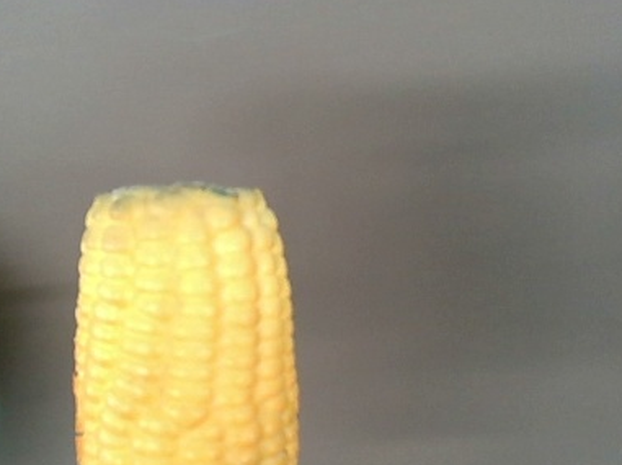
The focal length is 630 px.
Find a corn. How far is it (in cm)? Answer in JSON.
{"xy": [185, 364], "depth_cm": 11.1}
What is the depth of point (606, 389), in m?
0.36
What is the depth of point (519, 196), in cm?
31.7
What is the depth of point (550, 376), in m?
0.36
